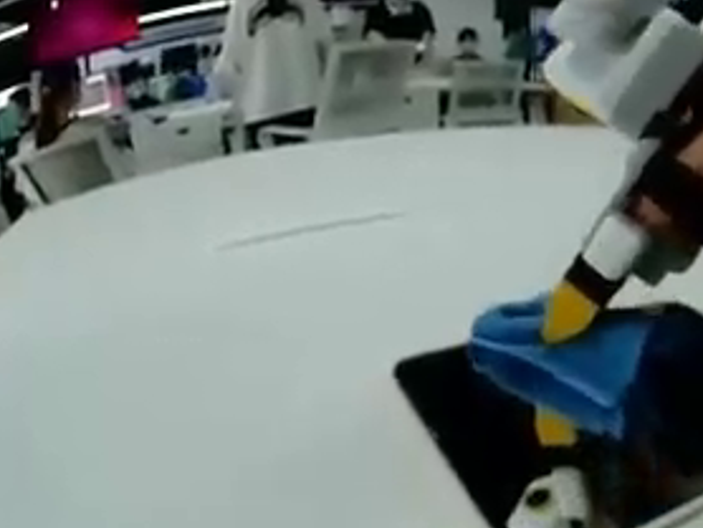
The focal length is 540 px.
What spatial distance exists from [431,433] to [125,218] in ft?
2.163

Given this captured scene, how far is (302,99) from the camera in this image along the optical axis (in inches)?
98.80

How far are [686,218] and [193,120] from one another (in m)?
2.823

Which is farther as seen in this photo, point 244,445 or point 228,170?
point 228,170

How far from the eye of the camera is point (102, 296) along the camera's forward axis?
0.488 m

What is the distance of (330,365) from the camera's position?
32.8 centimetres

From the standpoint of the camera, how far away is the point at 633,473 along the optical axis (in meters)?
0.204

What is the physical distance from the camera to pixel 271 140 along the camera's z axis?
2292 mm

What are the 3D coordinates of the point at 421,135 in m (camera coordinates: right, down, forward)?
(0.139, -0.281, 1.132)

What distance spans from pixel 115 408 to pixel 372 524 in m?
0.195

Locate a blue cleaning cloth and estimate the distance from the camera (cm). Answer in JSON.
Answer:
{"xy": [555, 357], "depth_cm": 27.6}

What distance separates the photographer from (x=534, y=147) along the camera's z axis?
976 mm

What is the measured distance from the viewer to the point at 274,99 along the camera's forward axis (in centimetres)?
248.9

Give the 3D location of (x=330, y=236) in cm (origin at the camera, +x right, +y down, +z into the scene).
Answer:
(-2.2, -2.9, 55.6)

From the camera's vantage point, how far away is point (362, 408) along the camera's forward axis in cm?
28.4

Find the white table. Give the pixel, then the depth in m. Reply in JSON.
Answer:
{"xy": [206, 405], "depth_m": 0.302}

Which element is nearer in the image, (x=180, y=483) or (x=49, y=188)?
(x=180, y=483)

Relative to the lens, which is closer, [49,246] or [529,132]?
[49,246]

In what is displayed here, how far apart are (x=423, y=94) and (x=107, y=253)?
276.9 centimetres

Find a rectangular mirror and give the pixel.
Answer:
(686, 433)
